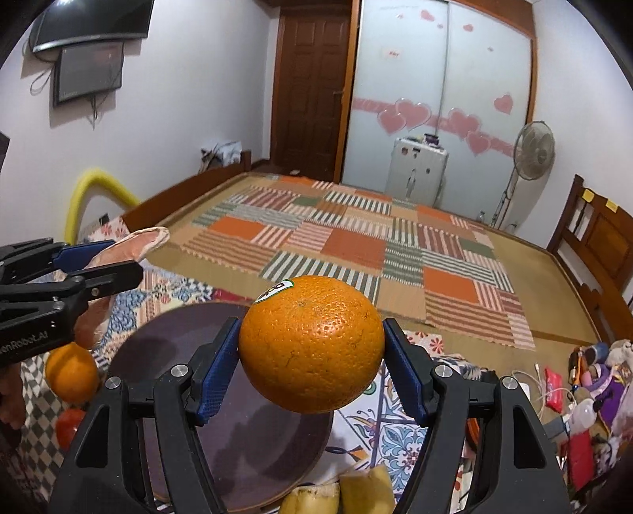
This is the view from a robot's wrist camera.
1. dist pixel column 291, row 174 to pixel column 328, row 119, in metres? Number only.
0.73
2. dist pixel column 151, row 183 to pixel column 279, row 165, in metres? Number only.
1.70
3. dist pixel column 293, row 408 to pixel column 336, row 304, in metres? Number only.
0.05
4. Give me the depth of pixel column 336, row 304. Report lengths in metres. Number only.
0.10
